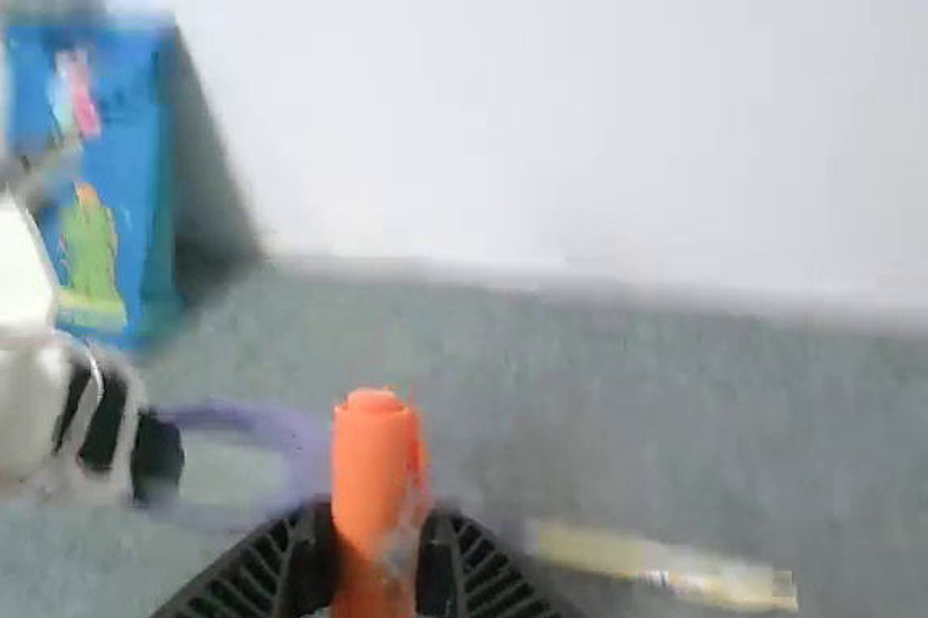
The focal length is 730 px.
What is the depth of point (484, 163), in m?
0.567
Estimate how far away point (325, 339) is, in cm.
63.7
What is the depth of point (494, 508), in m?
0.462
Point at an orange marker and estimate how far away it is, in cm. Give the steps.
Pixel: (382, 495)
Edge pixels: (338, 583), (414, 584)
Span in pixels = sqrt((414 - 338)^2 + (584 - 583)^2) = 76 px
Real span: about 1.4 cm
Distance from the camera = focal length * real span / span in pixels = 730 * 1.4 / 76 = 13.4 cm
